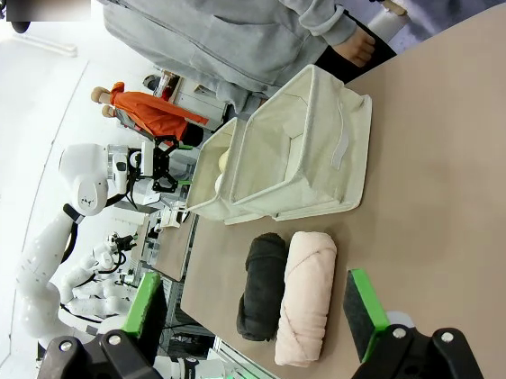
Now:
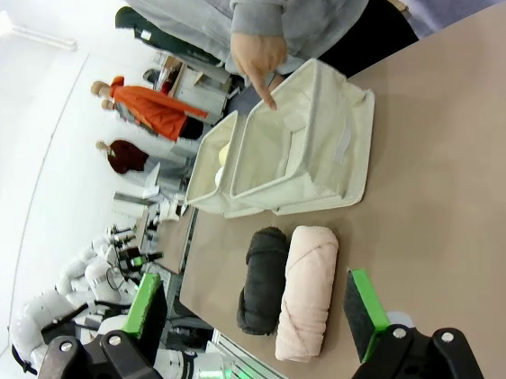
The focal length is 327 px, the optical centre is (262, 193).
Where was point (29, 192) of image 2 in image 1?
[30, 199]
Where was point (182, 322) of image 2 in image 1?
[183, 330]
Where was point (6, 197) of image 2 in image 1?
[7, 204]
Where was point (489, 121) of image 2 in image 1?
[486, 124]
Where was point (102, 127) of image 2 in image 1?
[102, 134]
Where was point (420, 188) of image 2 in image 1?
[417, 192]
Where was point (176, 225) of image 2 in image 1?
[176, 232]
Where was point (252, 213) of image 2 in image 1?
[251, 219]
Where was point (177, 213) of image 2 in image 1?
[178, 221]
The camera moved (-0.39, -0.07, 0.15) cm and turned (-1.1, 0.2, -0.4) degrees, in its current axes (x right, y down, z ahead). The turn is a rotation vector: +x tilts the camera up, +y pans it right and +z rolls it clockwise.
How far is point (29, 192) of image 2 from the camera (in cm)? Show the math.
Match in image 1: (30, 199)
Lens distortion: too large to triangulate
Depth by eye ≈ 374.4 cm
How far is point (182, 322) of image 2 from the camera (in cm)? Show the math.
Match in image 1: (183, 330)
Lens distortion: too large to triangulate
Depth by eye ≈ 203.9 cm
